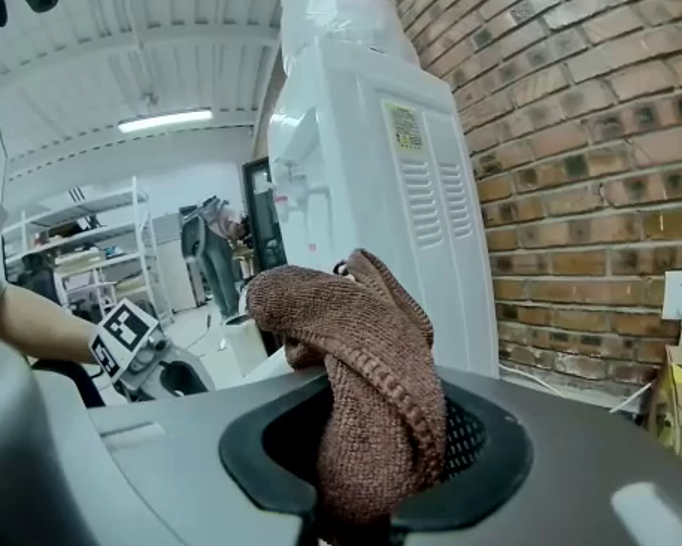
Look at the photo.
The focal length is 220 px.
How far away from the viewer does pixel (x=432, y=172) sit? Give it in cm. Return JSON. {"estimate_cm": 28.2}
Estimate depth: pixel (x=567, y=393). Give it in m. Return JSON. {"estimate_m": 0.336}
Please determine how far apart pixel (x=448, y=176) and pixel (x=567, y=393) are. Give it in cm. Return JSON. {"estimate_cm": 56.8}
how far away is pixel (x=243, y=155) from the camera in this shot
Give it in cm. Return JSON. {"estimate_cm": 356.9}
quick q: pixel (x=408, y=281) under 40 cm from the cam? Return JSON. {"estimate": true}
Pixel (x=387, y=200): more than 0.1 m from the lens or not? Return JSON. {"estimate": true}
